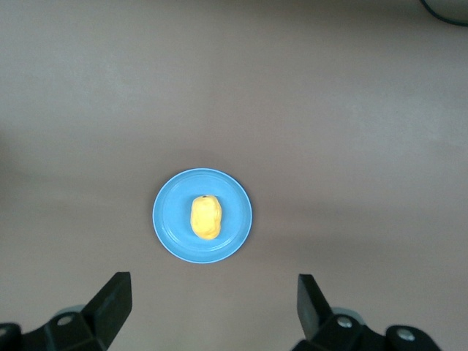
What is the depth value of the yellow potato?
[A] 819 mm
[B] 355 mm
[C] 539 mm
C
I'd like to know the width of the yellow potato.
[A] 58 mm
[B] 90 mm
A
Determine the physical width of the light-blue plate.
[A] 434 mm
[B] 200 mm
B
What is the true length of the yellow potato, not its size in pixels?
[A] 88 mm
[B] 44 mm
A
